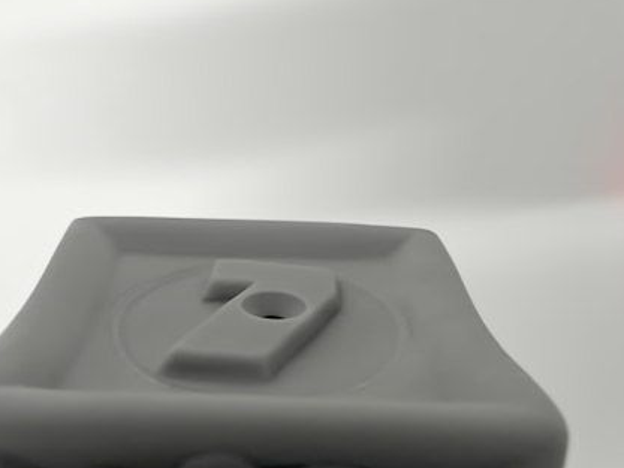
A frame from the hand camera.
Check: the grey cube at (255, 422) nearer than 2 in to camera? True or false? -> false
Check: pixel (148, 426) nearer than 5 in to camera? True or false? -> true
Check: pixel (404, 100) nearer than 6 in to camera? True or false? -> false
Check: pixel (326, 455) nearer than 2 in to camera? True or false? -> false
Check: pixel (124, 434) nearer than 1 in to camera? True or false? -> false
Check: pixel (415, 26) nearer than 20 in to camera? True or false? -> true
